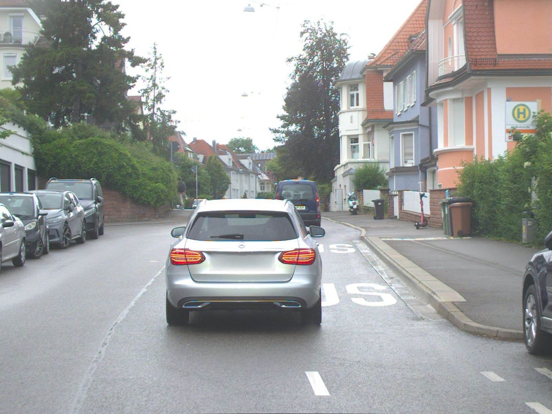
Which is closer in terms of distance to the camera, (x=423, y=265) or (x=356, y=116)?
(x=423, y=265)

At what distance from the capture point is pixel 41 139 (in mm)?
53063

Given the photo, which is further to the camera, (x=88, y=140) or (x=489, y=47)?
(x=88, y=140)

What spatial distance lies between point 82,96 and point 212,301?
4790 cm

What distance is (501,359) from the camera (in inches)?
428

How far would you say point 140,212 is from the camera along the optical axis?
178 ft

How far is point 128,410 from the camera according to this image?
815 cm

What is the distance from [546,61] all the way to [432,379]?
3377cm

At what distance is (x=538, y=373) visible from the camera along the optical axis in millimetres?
10128

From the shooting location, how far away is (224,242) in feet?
40.6

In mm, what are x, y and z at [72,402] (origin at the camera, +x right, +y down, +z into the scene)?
(-1447, 1383, 8447)

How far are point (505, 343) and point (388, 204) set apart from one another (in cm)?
4173

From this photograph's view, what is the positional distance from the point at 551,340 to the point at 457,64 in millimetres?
36013

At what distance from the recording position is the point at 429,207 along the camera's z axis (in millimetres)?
45789

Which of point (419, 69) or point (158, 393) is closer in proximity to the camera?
point (158, 393)

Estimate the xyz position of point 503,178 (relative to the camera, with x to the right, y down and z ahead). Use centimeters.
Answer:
(594, -73, 3079)

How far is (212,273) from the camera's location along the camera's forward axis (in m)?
12.3

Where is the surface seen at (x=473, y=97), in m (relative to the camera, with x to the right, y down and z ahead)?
(7.53, -4.13, 44.98)

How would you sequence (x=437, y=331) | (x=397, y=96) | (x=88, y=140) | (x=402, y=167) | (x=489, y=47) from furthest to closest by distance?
(x=397, y=96) > (x=402, y=167) > (x=88, y=140) > (x=489, y=47) > (x=437, y=331)

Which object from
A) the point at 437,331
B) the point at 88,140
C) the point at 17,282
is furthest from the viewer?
the point at 88,140

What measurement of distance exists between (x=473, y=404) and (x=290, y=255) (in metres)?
4.07

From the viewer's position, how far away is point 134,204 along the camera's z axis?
54.3 meters

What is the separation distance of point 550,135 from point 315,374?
58.5 ft
